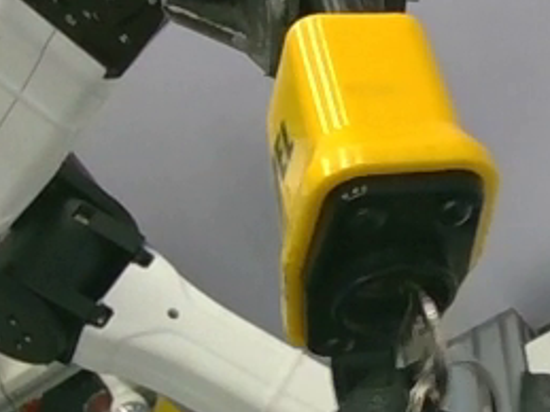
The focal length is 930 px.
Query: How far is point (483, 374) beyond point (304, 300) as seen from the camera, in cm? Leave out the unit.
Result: 64.9
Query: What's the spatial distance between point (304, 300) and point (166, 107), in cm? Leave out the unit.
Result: 65.2
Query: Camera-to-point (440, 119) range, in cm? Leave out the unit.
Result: 12.9
